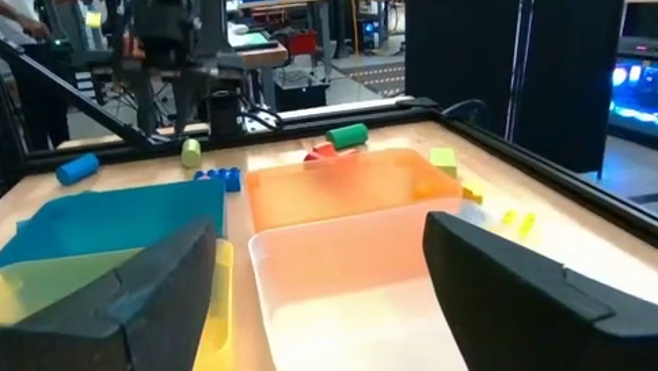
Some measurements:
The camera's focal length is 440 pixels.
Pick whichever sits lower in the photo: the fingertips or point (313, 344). Point (313, 344)
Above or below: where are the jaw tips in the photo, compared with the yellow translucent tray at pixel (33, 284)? Above
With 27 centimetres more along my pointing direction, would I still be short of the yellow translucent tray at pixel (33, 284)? Nope
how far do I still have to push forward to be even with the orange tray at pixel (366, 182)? Roughly 35.5 centimetres
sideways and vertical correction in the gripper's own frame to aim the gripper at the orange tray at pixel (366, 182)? 9.1 centimetres right and 13.4 centimetres down
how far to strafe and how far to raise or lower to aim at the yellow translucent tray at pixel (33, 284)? 20.4 centimetres left and 15.7 centimetres down
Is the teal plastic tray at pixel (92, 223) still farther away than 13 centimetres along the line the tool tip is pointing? Yep
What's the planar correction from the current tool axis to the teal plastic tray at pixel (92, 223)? 20.0 centimetres left and 16.2 centimetres down
